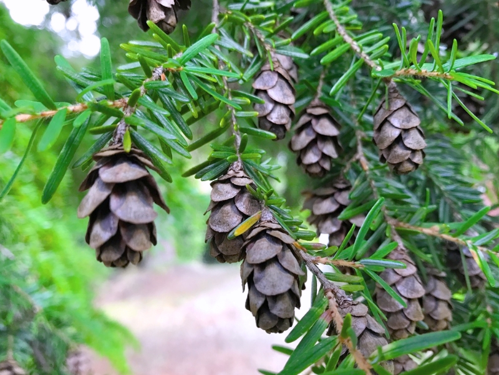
Q1. What distance separates the pine cone at (271, 275) from the hemlock cone at (120, 205)?
A: 6.1 centimetres B: 3.0 centimetres C: 0.7 centimetres D: 1.5 centimetres
A1. B

Q2. Estimate the distance between the camera and the pine cone at (271, 275).
A: 7.3 centimetres B: 12.7 centimetres C: 4.2 centimetres
A2. A

Q3. If you measured straight from pixel (418, 65) to the green leaf at (413, 345) with a ruler, what would you get?
A: 3.4 centimetres B: 2.0 centimetres C: 5.7 centimetres
A3. C

Q4. Farther one, pixel (409, 154) or the green leaf at (413, 345)?
A: pixel (409, 154) B: the green leaf at (413, 345)
A4. A

Q5. What is the direct line distance between pixel (232, 190) and pixel (412, 291)?
A: 2.6 centimetres B: 5.0 centimetres C: 1.4 centimetres D: 9.6 centimetres
A5. B

Q6. What's the depth of the hemlock cone at (120, 205) in this frame?
A: 10.7 centimetres B: 5.0 centimetres C: 15.8 centimetres D: 7.3 centimetres
A6. D

Q7. Estimate depth: pixel (232, 190).
A: 53.5 centimetres B: 15.5 centimetres C: 8.4 centimetres D: 28.9 centimetres
A7. C

